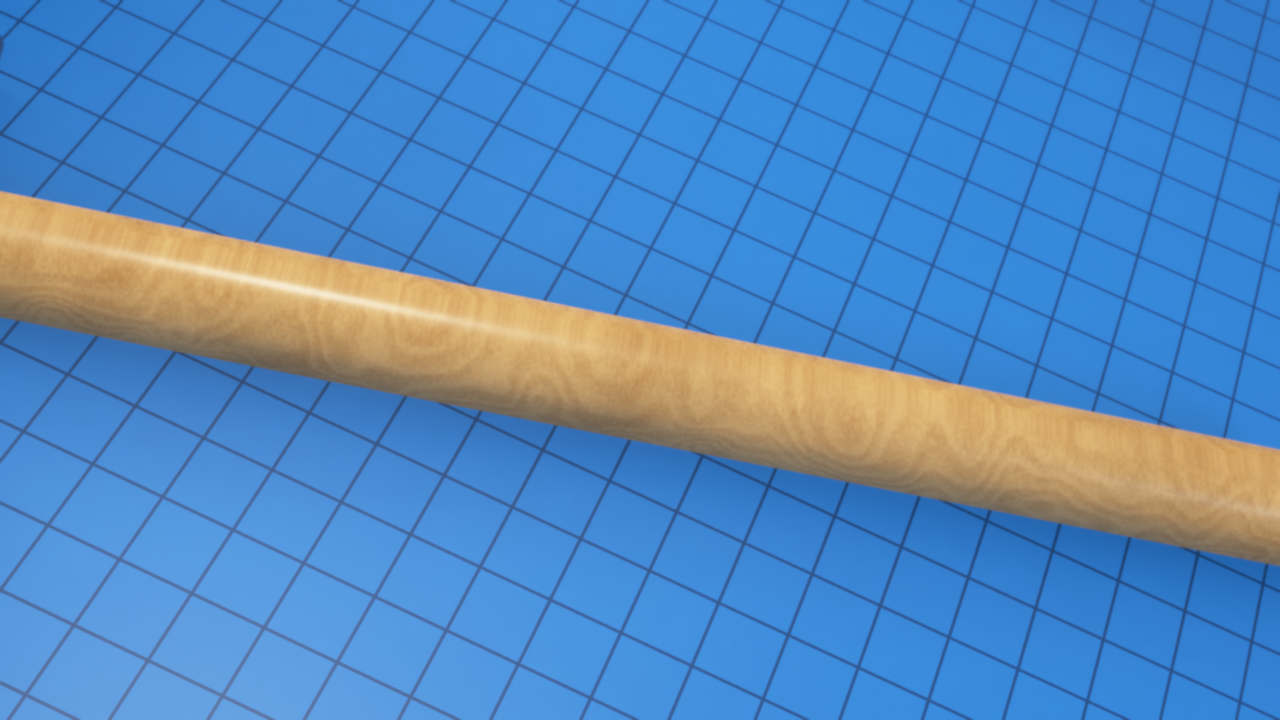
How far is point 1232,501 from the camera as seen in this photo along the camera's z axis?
35.2 cm

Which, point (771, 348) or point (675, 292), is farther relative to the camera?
point (675, 292)

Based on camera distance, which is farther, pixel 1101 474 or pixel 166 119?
pixel 166 119

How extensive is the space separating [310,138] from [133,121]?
39mm

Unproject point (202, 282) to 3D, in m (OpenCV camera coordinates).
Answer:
(-0.085, -0.015, 0.331)

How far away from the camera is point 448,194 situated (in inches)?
15.22

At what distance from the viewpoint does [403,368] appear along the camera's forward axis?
337mm

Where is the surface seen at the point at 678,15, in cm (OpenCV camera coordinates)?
(1.0, -8.8, 43.4)

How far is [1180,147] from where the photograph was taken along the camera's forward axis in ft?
1.454

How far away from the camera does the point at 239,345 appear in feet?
1.100

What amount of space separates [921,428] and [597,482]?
6.7cm

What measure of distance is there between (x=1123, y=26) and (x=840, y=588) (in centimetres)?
20.2

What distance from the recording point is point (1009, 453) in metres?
0.348

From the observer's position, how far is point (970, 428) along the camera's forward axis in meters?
0.347

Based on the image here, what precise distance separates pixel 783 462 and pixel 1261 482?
10.0 centimetres

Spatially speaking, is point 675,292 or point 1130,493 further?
point 675,292

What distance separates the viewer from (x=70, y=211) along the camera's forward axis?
33.5cm

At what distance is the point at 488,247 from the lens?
38.0 centimetres

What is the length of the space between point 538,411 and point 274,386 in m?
0.055

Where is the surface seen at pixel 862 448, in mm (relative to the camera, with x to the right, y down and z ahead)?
(45, 18, 346)

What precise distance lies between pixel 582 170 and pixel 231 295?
0.326ft
